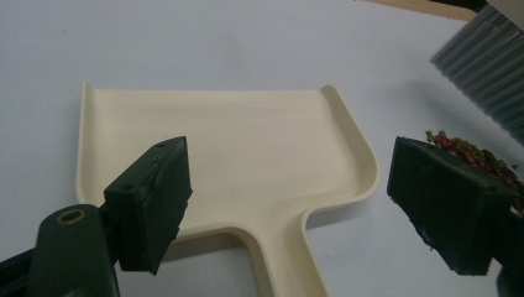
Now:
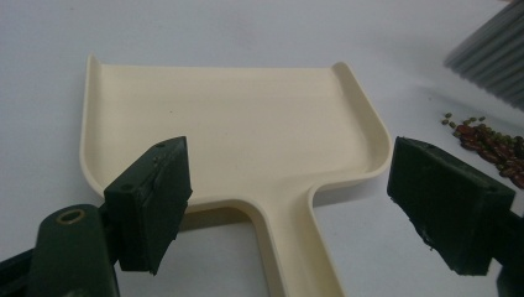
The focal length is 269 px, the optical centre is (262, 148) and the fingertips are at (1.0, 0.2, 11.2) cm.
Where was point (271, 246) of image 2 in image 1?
[266, 272]
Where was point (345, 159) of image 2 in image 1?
[335, 180]
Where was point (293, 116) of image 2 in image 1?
[284, 139]
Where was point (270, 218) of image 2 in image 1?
[264, 242]
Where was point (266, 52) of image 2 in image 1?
[257, 75]
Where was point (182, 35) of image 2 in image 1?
[175, 59]
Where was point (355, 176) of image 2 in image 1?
[346, 199]
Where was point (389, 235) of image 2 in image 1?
[379, 255]
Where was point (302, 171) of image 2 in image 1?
[294, 194]
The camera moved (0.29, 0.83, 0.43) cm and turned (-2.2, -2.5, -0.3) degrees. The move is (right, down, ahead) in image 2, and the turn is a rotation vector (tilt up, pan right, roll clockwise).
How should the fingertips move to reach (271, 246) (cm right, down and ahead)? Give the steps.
In image 1: (266, 272)
Lens distortion: small
Without the rotation = (266, 272) rotated by (2.2, 2.5, 0.3) degrees = (277, 260)
Disparity in y = 260 − 246 = 14 px
Pixels from centre = 260 − 148 = 112 px
Depth = (focal length × move down − pixels from centre × move ahead) ÷ disparity = (269 × 0.83 − 112 × 0.43) ÷ 14 = (223.27 − 48.16) ÷ 14 = 175.11 ÷ 14 = 12.5 cm
Right of the camera = (x − centre x) × depth ÷ focal length = (271 − 262) × 12.5 ÷ 269 = 0.4 cm
Down from the camera = (y − centre y) × depth ÷ focal length = (246 − 148) × 12.5 ÷ 269 = 4.6 cm
Offset = (right, down, depth) − fingertips = (0.4, 4.6, 12.5) − (1.0, 0.2, 11.2) = (-0.6, 4.4, 1.3) cm
If I closed now, would that point be between the fingertips? no
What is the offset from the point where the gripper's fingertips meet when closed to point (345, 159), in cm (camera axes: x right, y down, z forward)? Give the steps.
In image 1: (335, 180)
Lens distortion: small, but the parallax is too slight for a reliable depth
Estimated depth ≈ 17.8 cm
Right of the camera = (x − centre x) × depth ÷ focal length = (345 − 262) × 17.8 ÷ 269 = 5.5 cm
Down from the camera = (y − centre y) × depth ÷ focal length = (159 − 148) × 17.8 ÷ 269 = 0.7 cm
Offset = (right, down, depth) − fingertips = (5.5, 0.7, 17.8) − (1.0, 0.2, 11.2) = (4.5, 0.5, 6.6) cm
If I closed now, would that point be between the fingertips? no
